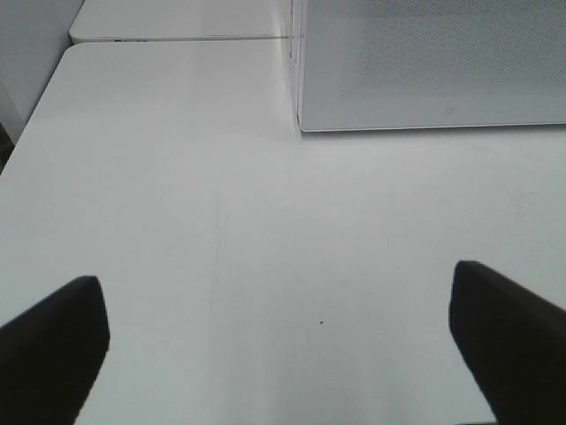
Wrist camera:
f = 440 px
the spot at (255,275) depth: 16 inches.
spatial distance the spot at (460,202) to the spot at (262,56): 14 inches.
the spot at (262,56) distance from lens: 26 inches.
